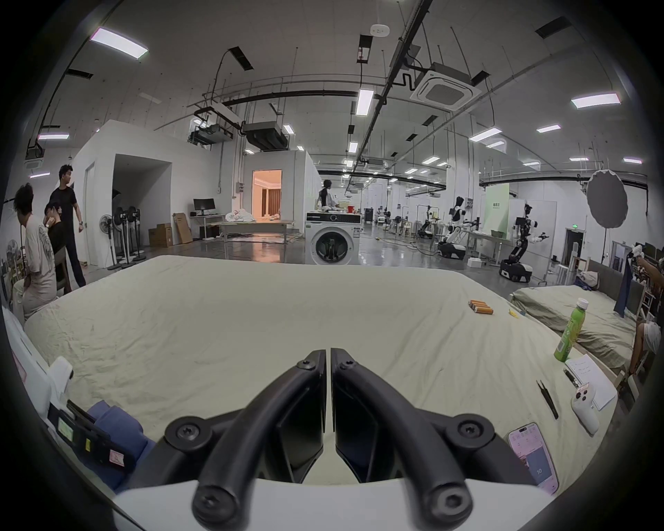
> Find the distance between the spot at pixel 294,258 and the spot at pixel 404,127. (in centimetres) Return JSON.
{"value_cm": 814.2}
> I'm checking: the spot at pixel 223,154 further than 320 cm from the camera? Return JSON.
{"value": true}
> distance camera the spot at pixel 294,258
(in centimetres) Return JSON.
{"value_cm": 370.1}
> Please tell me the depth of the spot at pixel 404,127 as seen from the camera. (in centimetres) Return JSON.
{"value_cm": 716.3}
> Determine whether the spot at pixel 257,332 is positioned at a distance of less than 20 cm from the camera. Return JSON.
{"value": false}
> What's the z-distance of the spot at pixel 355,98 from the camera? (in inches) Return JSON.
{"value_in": 217.9}
